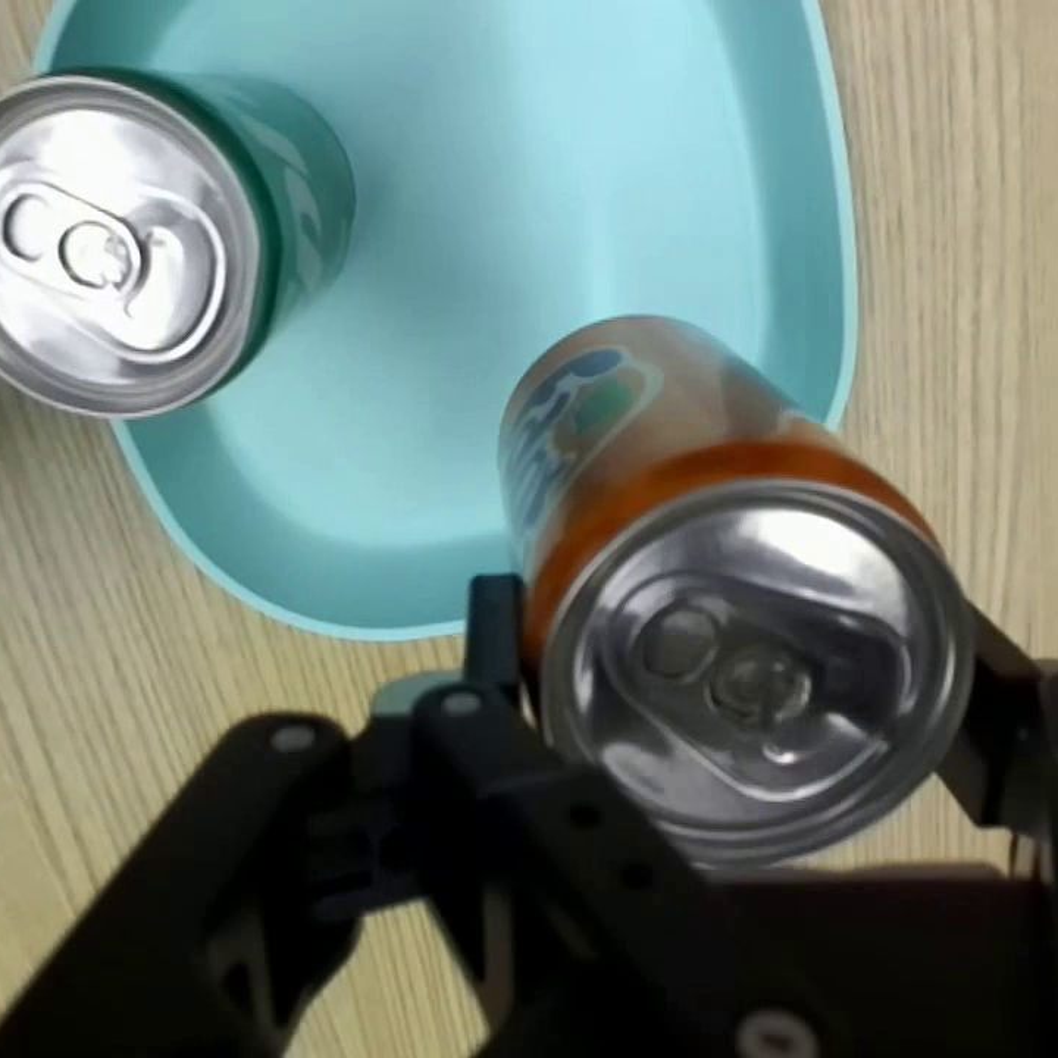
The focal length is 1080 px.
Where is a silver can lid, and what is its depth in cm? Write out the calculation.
Location: (97, 229)
Edge pixels: (62, 406), (136, 88)
Size in the image = sqrt((136 - 62)**2 + (406 - 88)**2) = 326 px
Actual size ~ 5.3 cm
Depth = focal length * actual size / size in the image = 1080 * 5.3 / 326 = 17.6 cm
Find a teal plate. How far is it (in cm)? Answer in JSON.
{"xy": [594, 141], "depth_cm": 27.5}
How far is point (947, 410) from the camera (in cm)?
30.8
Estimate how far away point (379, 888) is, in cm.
12.0
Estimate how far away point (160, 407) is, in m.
0.182
